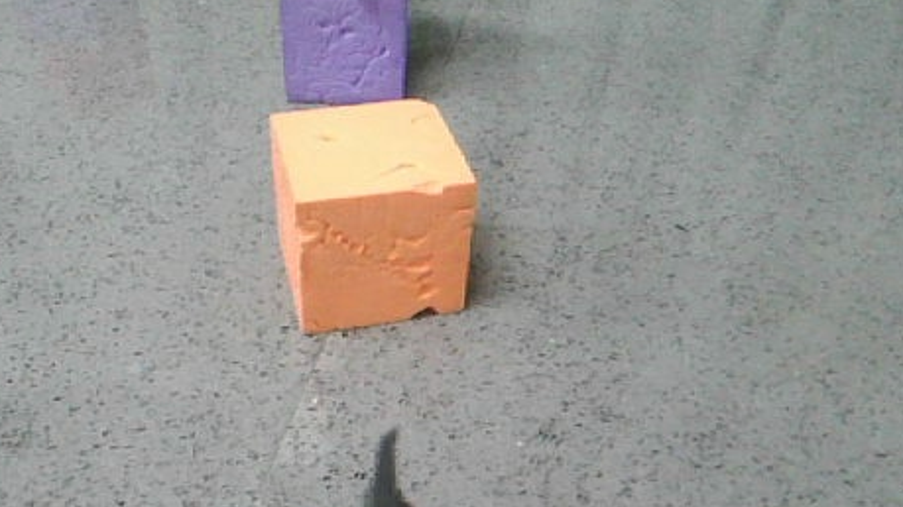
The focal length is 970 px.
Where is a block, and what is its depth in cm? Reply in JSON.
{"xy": [376, 191], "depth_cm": 32.3}
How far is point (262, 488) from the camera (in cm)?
30.5
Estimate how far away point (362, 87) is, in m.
0.477
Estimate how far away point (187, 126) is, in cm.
47.0
